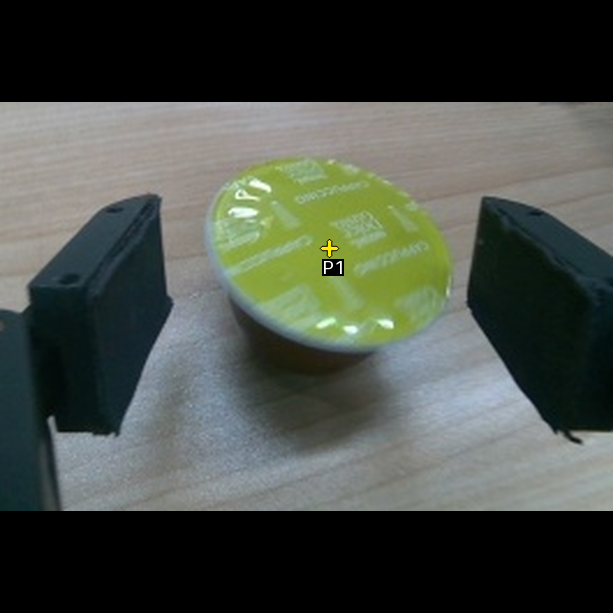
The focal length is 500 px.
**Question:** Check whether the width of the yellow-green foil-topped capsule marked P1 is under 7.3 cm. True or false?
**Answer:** true

